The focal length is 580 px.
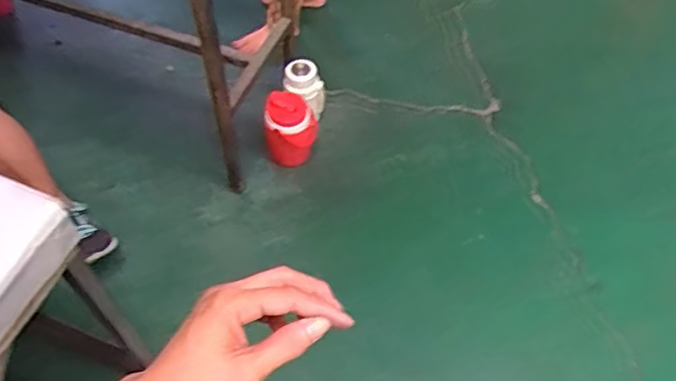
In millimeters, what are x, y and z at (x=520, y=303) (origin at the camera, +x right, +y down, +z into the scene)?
(465, 289, 1489)

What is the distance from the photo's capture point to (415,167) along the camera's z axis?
65.73 inches

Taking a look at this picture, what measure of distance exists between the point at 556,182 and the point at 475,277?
1.399 feet

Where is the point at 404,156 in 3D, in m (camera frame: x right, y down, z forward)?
(0.188, -0.097, 1.666)

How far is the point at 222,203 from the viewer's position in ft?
5.157

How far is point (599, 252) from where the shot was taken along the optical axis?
62.10 inches

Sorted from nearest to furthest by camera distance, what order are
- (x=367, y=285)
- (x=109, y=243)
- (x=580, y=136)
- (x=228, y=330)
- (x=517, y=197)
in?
(x=228, y=330)
(x=109, y=243)
(x=367, y=285)
(x=517, y=197)
(x=580, y=136)

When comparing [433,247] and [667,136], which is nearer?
[433,247]

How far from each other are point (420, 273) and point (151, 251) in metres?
0.689

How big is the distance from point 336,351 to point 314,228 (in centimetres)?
31.6

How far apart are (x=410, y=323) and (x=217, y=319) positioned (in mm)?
1168

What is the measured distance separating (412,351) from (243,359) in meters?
1.132

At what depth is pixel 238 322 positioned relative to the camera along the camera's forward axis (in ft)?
1.136

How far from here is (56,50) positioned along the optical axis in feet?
5.521

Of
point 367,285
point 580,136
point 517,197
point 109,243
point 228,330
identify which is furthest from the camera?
point 580,136

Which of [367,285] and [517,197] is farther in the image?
[517,197]

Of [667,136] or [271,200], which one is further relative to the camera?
[667,136]

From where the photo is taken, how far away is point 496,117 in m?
1.817

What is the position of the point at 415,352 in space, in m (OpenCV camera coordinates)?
(0.185, 0.390, 1.405)

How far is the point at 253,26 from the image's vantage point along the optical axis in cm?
216.0

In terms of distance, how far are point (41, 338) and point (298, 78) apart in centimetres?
88.4

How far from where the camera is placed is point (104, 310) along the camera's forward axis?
2.758 feet

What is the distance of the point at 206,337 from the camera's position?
0.341 metres
